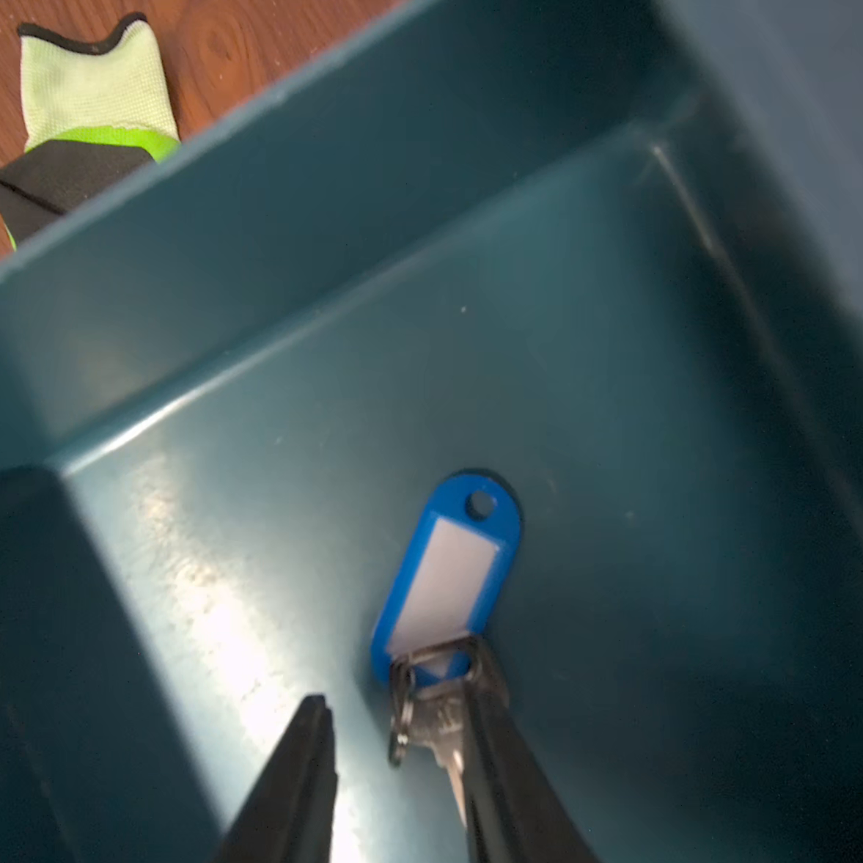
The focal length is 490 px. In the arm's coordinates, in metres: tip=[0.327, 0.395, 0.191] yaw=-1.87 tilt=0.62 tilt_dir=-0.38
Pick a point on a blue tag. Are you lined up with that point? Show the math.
Blue tag: at (449, 586)
Where the gripper would land, going straight down: (370, 686)
Error right in the picture ≈ 0.017 m
Error up in the picture ≈ 0.023 m
Picture right, in the arm's axes = (cos(yaw), sin(yaw)) = (cos(-1.87), sin(-1.87)) = (-0.295, -0.956)
Picture up, in the arm's axes = (-sin(yaw), cos(yaw)) = (0.956, -0.295)
Move = error right × picture right + error up × picture up = 0.017 × (-0.295, -0.956) + 0.023 × (0.956, -0.295) = (0.017, -0.023) m
New position = tip + move = (0.327, 0.395) + (0.017, -0.023) = (0.344, 0.372) m
Distance to move = √(0.017² + (-0.023)²) = 0.029 m
Lined up (within 0.02 m)? 0.029 ≥ 0.02, so no
